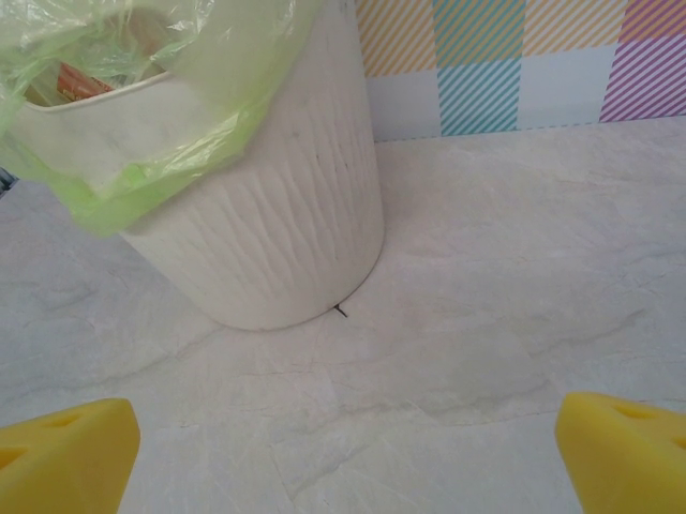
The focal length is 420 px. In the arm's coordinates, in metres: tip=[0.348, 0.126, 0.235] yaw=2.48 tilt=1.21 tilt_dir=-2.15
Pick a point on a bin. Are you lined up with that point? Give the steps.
Bin: pixel (283, 230)
Where the gripper would land if lowered straight down: below the picture
Offset right in the picture: about -0.064 m
Offset up in the picture: about 0.175 m
Picture right, in the arm's axes = (cos(yaw), sin(yaw)) = (cos(2.48), sin(2.48)) = (-0.789, 0.614)
Picture up, in the arm's axes = (-sin(yaw), cos(yaw)) = (-0.614, -0.789)
Move = offset right * picture right + offset up * picture up = -0.064 * (-0.789, 0.614) + 0.175 * (-0.614, -0.789) = (-0.057, -0.177) m
New position = tip + move = (0.348, 0.126) + (-0.057, -0.177) = (0.291, -0.051) m
Distance to move = sqrt((-0.057)^2 + (-0.177)^2) = 0.186 m
Lined up (within 0.02 m)? 0.186 >= 0.02, so no
